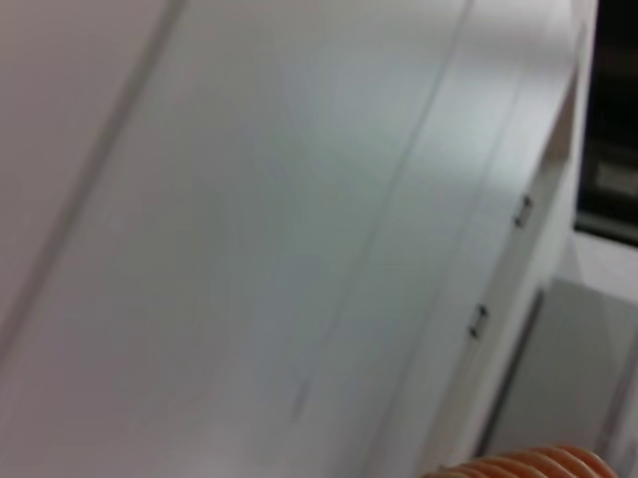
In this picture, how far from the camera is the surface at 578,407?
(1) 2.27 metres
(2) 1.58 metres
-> (2) 1.58 metres
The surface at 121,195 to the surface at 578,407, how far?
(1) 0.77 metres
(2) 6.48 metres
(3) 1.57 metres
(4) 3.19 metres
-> (3) 1.57 metres
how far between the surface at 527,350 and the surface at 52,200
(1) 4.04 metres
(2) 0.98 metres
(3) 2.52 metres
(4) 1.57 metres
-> (4) 1.57 metres
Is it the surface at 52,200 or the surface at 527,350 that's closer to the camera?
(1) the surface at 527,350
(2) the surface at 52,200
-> (2) the surface at 52,200
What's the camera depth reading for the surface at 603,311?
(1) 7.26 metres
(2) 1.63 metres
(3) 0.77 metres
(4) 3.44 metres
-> (2) 1.63 metres
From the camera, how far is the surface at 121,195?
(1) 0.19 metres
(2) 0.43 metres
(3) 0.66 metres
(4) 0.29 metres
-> (4) 0.29 metres
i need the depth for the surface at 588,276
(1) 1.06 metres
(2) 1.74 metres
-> (2) 1.74 metres
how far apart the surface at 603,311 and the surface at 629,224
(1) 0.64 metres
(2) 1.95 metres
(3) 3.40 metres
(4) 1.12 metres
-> (1) 0.64 metres
